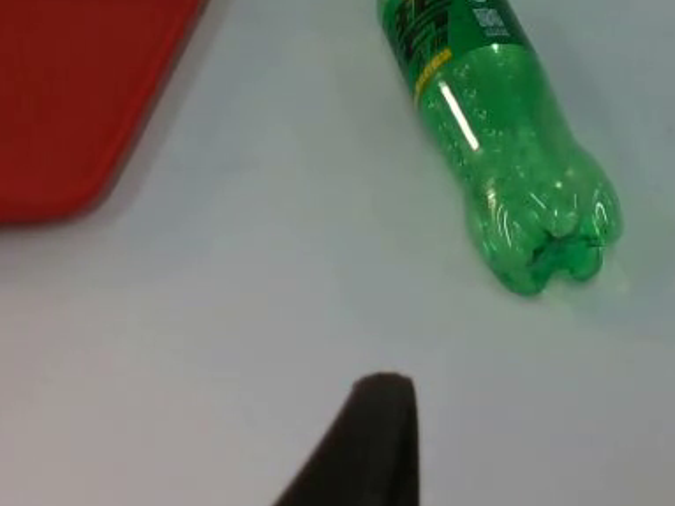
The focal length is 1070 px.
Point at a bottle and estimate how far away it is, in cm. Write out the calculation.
Position in the image: (541, 201)
Opposite edges: (424, 121), (536, 58)
Size in pixels = √((536 − 424)² + (121 − 58)²) = 129 px
True size ≈ 5.7 cm
Distance = focal length × true size / size in pixels = 1070 × 5.7 / 129 = 47.3 cm
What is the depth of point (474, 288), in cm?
45.8
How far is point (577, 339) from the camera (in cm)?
44.2
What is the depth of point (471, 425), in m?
0.418
